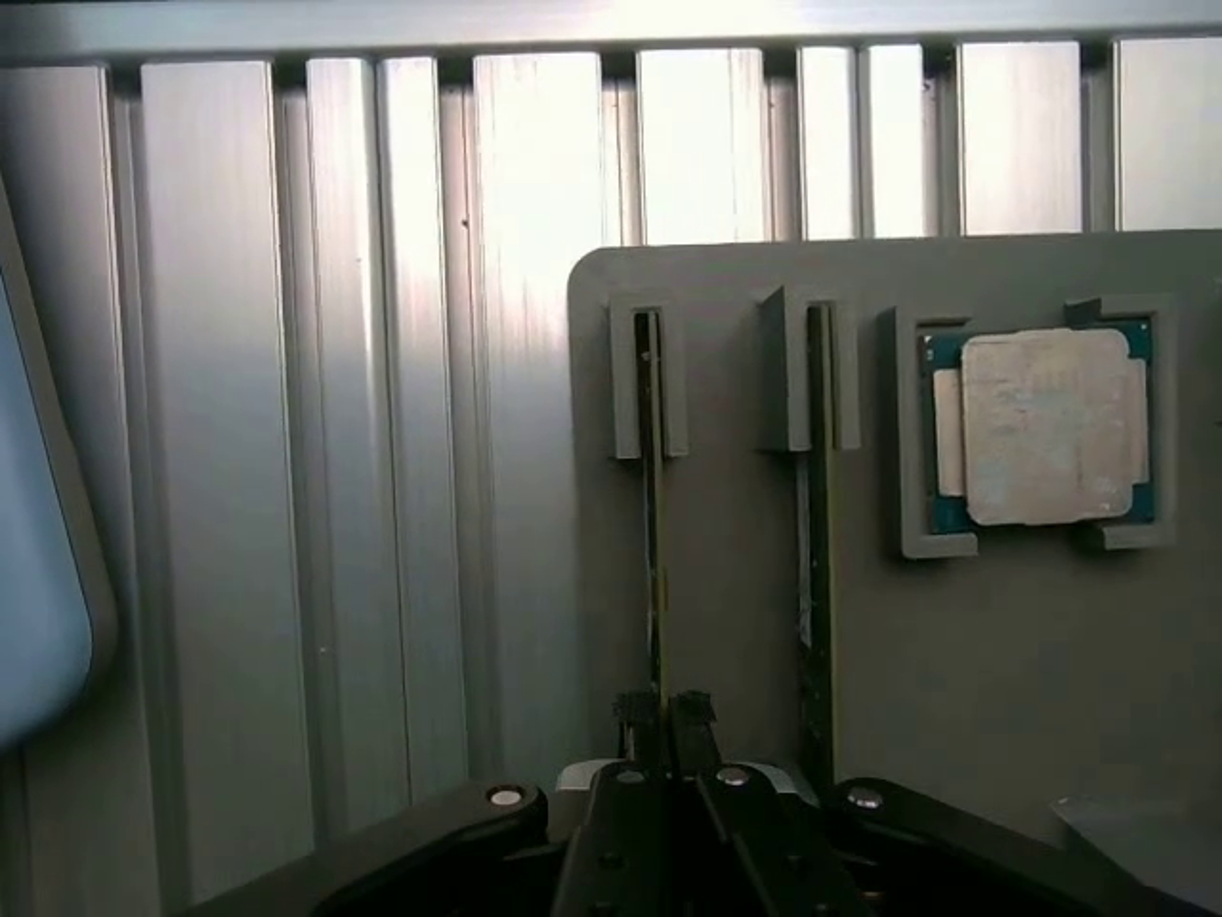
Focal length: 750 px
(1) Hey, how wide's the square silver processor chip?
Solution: 49 mm
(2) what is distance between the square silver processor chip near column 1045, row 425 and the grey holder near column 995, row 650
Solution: 57 mm
